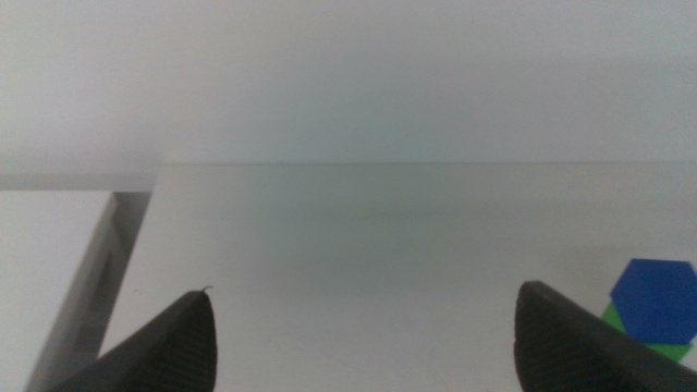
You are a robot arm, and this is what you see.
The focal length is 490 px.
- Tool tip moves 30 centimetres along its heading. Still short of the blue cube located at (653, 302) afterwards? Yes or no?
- No
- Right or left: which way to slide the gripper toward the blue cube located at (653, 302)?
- Right
